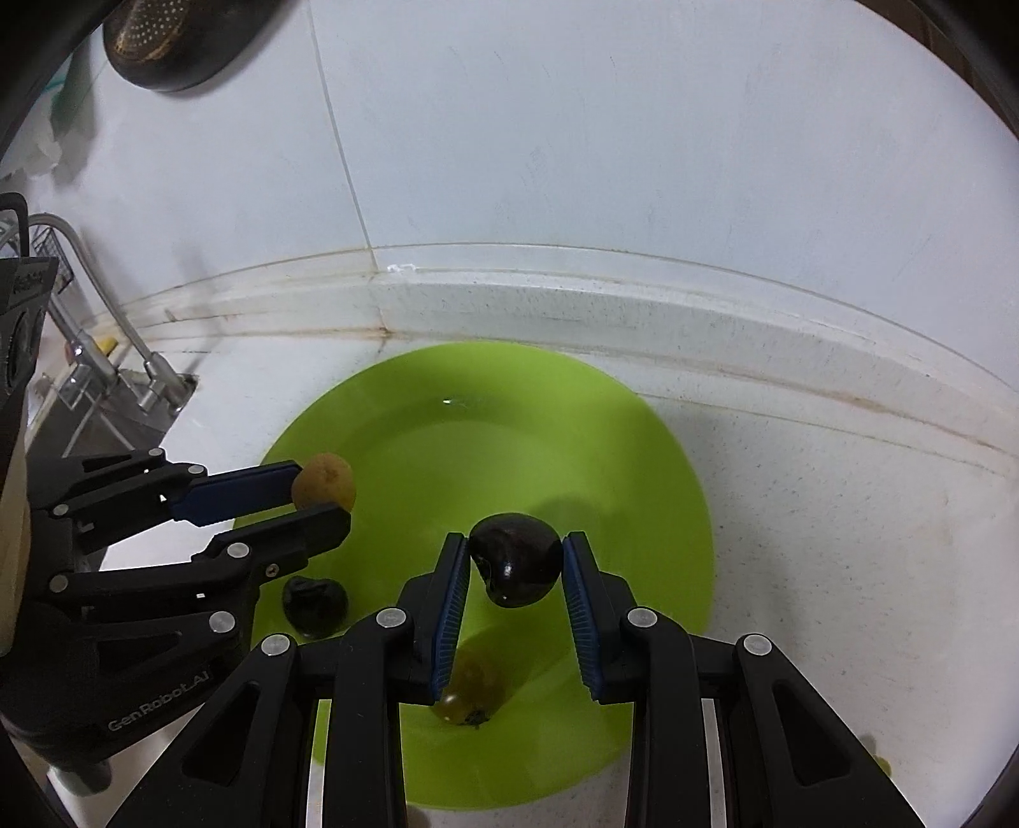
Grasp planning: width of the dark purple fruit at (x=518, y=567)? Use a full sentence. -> The dark purple fruit at (x=518, y=567) is roughly 2.6 cm across.
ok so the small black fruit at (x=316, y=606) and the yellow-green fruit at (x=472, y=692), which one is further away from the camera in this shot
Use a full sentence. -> Of the two, the small black fruit at (x=316, y=606) and the yellow-green fruit at (x=472, y=692), the farther is the small black fruit.
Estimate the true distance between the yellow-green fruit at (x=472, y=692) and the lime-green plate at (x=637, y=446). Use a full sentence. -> Taking depth into account, the yellow-green fruit at (x=472, y=692) and the lime-green plate are 12.1 cm apart.
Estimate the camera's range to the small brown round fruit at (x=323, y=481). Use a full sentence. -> In camera coordinates, the small brown round fruit at (x=323, y=481) has a depth of 13.6 cm.
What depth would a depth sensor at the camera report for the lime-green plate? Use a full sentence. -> From the lens, the lime-green plate is about 17.0 cm away.
